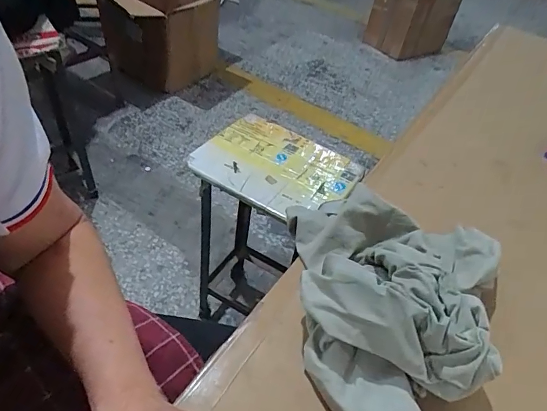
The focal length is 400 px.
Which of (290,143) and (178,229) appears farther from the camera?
(178,229)

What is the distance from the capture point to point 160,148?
1566 millimetres

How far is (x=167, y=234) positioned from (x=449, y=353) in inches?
43.92

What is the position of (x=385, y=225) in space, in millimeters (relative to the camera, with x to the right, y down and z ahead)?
(121, 22, 436)

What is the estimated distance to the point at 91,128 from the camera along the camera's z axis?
5.132 ft

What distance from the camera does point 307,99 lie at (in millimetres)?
2049

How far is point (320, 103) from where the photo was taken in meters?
2.04

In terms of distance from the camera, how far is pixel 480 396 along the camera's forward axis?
33.7cm

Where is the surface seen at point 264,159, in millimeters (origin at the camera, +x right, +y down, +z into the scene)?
(-18, -90, 788)

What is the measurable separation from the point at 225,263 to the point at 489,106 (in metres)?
0.87

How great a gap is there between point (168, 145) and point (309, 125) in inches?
25.91

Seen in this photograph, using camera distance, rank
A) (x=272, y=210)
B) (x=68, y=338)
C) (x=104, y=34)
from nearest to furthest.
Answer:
1. (x=68, y=338)
2. (x=272, y=210)
3. (x=104, y=34)

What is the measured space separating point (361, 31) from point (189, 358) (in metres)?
2.44

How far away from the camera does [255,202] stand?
70.8cm

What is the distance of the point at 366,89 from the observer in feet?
7.41

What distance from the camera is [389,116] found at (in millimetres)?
2039

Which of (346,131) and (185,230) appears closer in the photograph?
(185,230)

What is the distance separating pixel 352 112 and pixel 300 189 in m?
1.44

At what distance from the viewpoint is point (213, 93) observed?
1.83 meters

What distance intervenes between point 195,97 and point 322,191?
1.25m

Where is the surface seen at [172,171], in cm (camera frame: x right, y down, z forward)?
(-37.3, -12.6, 148.4)

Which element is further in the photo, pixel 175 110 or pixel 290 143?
pixel 175 110

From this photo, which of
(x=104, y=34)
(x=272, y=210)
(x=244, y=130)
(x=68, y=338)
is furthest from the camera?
(x=104, y=34)
